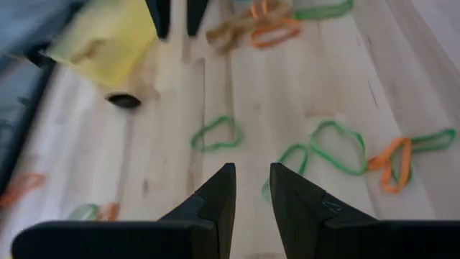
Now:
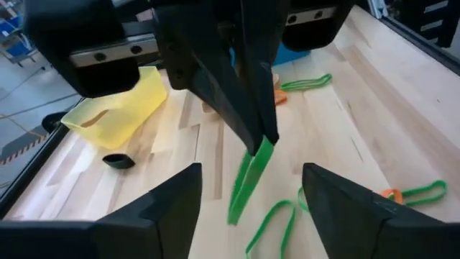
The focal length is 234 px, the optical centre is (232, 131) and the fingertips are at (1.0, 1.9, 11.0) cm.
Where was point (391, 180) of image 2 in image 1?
[403, 128]
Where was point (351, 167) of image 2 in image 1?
[365, 113]
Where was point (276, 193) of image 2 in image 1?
[289, 136]
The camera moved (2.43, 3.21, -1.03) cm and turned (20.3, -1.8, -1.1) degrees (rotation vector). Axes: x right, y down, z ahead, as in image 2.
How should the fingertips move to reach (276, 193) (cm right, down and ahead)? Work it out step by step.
Same point in image 1: (289, 136)
Lens distortion: small
Without the rotation = (289, 136) rotated by (-20.3, 1.8, 1.1) degrees = (301, 225)
Parallax in y = 225 - 193 = 32 px
Pixels from centre = 225 - 131 = 94 px
Depth = (focal length * move down - pixels from centre * move ahead) / parallax = (234 * 3.21 - 94 * (-1.03)) / 32 = (751.14 - (-96.82)) / 32 = 847.96 / 32 = 26.5 cm
Right of the camera = (x - centre x) * depth / focal length = (276 - 232) * 26.5 / 234 = 5.0 cm
Down from the camera = (y - centre y) * depth / focal length = (193 - 131) * 26.5 / 234 = 7.0 cm
From the fingertips = (right, down, depth) - fingertips = (5.0, 7.0, 26.5) - (1.0, 1.9, 11.0) = (4.0, 5.1, 15.5) cm
Is that point where the fingertips would close? no
